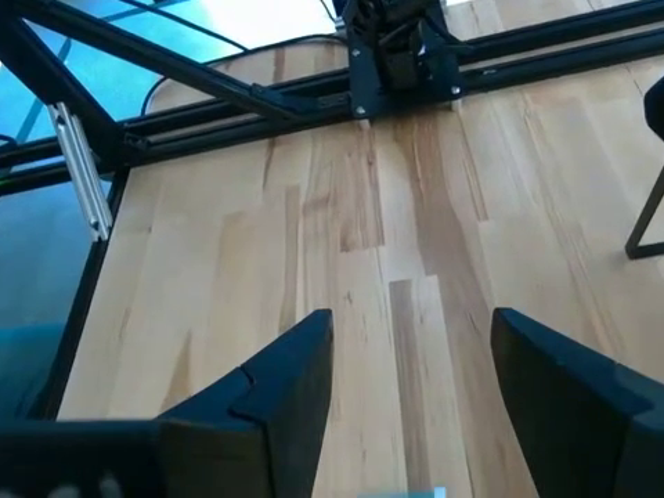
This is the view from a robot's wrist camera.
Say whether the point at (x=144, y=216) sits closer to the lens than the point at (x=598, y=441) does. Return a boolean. False
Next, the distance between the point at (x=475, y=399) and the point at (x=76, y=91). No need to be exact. Around 51 cm
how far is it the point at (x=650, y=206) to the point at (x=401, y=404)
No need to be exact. Around 23 cm
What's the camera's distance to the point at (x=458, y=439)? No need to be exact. Around 32 cm
